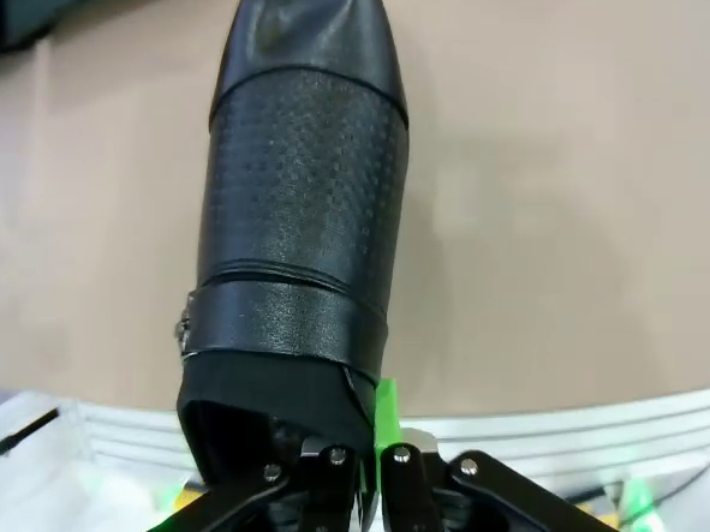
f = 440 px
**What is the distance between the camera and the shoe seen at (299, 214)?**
12.0 cm

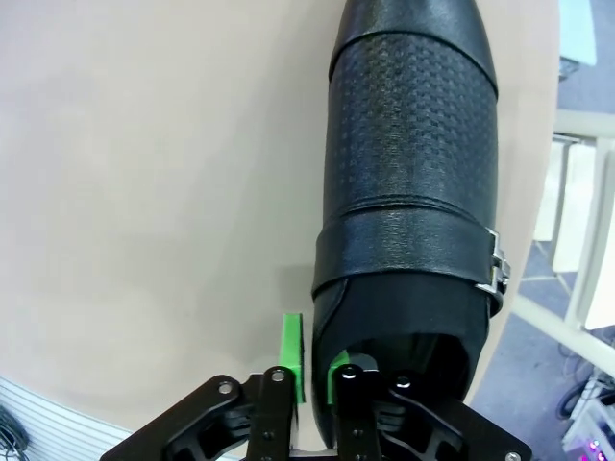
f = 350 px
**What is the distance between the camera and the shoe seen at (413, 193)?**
11.6 cm

